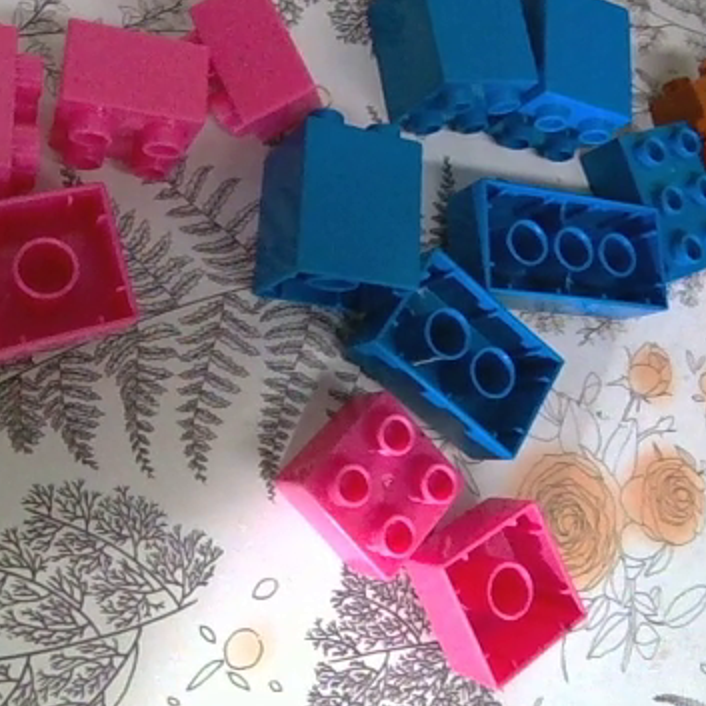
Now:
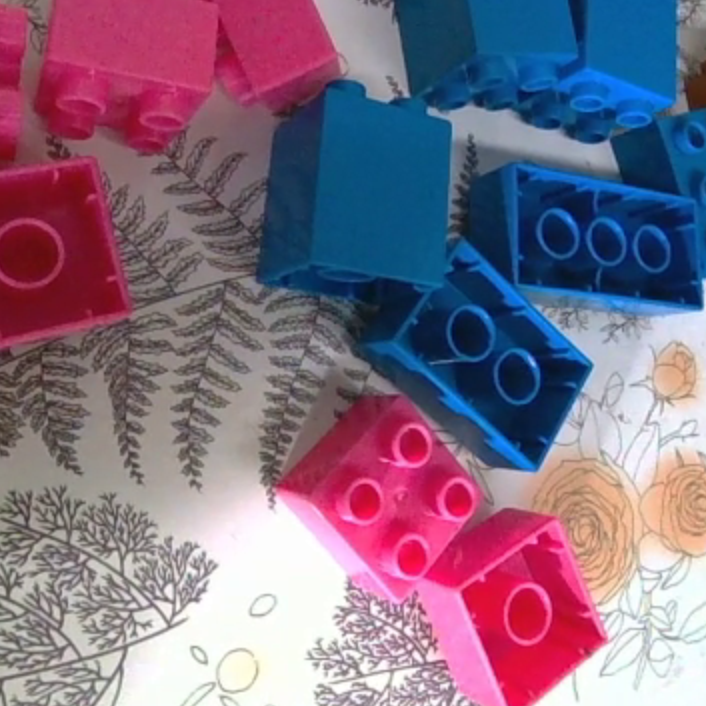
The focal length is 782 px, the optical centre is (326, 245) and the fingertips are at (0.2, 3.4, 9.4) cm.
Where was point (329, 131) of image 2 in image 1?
[310, 155]
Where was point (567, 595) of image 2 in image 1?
[547, 574]
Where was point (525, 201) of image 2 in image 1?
[495, 213]
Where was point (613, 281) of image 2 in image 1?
[582, 285]
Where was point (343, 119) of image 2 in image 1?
[323, 144]
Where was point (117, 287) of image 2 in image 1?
[125, 295]
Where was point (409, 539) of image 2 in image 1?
[395, 520]
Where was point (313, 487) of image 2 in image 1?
[306, 475]
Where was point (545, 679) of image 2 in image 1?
[528, 650]
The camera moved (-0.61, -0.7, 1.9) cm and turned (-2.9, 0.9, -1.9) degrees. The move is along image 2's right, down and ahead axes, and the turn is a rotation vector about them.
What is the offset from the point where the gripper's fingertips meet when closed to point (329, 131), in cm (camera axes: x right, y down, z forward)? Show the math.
Match in image 1: (310, 155)
Lens distortion: small
Without the rotation = (310, 155) rotated by (2.9, -0.9, 1.9) degrees = (301, 114)
Shift in x = 301 − 329 = -28 px
Pixels from centre = 301 − 326 = -25 px
Depth = (focal length × move right − pixels from centre × move ahead) / shift = (782 × (-0.61) − (-25) × 1.9) / (-28) = (-477.02 − (-47.5)) / (-28) = -429.52 / (-28) = 15.3 cm
Right of the camera = (x − centre x) × depth / focal length = (329 − 326) × 15.3 / 782 = 0.1 cm
Down from the camera = (y − centre y) × depth / focal length = (131 − 245) × 15.3 / 782 = -2.2 cm
Offset = (right, down, depth) − fingertips = (0.1, -2.2, 15.3) − (0.2, 3.4, 9.4) = (-0.1, -5.6, 5.9) cm
If I closed now, would that point be between the fingertips? no
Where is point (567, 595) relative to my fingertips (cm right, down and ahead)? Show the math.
Match in image 1: (547, 574)
Lens distortion: small
Without the rotation = (547, 574) rotated by (2.9, -0.9, 1.9) degrees = (519, 534)
Shift in y = 534 − 595 = -61 px
Pixels from centre = 534 − 245 = 289 px
Depth = (focal length × move down − pixels from centre × move ahead) / shift = (782 × (-0.7) − 289 × 1.9) / (-61) = (-547.4 − 549.1) / (-61) = -1096.5 / (-61) = 18.0 cm
Right of the camera = (x − centre x) × depth / focal length = (567 − 326) × 18.0 / 782 = 5.5 cm
Down from the camera = (y − centre y) × depth / focal length = (595 − 245) × 18.0 / 782 = 8.1 cm
Offset = (right, down, depth) − fingertips = (5.5, 8.1, 18.0) − (0.2, 3.4, 9.4) = (5.3, 4.7, 8.6) cm
If I closed now, would that point be between the fingertips? no
